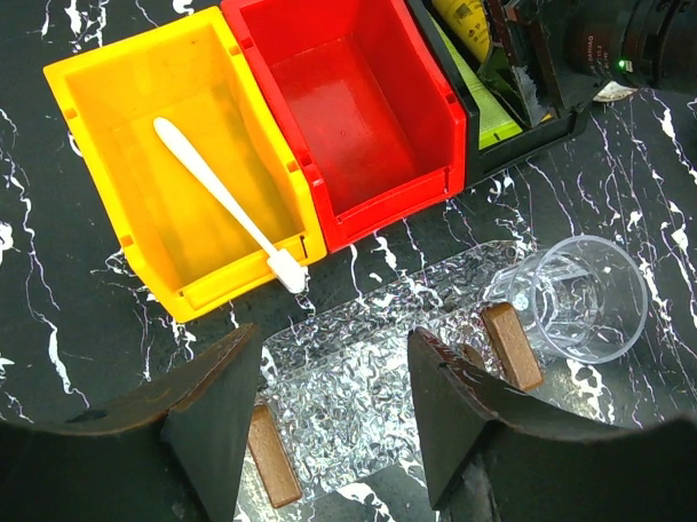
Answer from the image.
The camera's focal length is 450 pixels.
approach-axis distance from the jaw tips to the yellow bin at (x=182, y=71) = 24.7 centimetres
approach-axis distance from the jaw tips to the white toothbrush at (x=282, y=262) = 12.3 centimetres
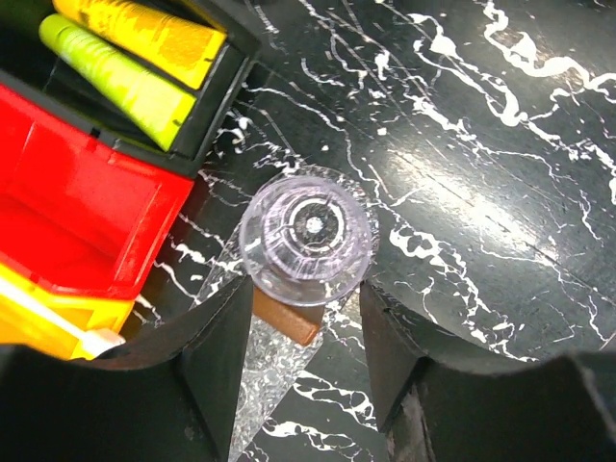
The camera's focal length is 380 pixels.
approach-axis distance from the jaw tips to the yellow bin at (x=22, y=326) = 8.8 centimetres
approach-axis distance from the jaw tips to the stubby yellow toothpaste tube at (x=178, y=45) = 20.3 centimetres
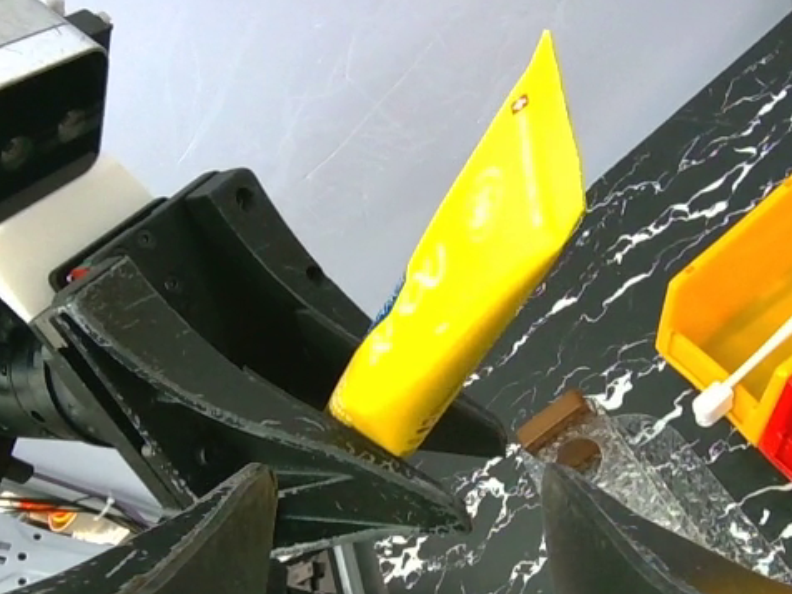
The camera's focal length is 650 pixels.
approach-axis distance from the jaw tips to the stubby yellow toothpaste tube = 1.6 centimetres
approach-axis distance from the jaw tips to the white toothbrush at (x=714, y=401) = 20.7 centimetres
